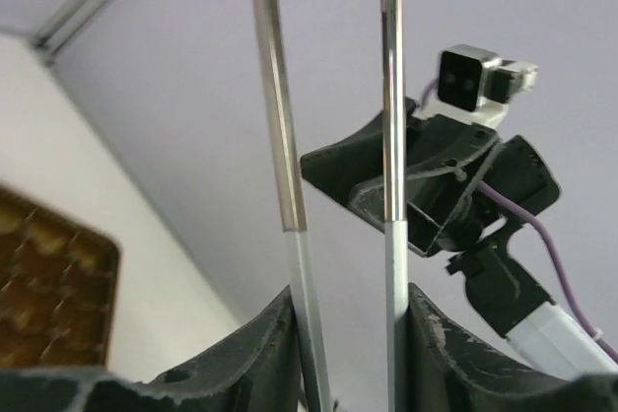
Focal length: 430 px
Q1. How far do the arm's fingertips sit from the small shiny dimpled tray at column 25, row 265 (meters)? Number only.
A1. 0.356

